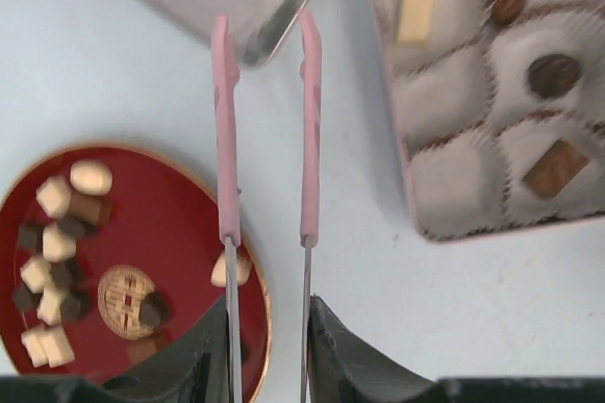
Operator: If the image is split into two equal columns numbered 0 and 1 from the left, which holds the smaller brown block at 561,161, column 1 or column 0?
Robot: column 1
Operator: To move the red plate at 161,229 away from the middle of the image, do I slide it left or right?
Robot: left
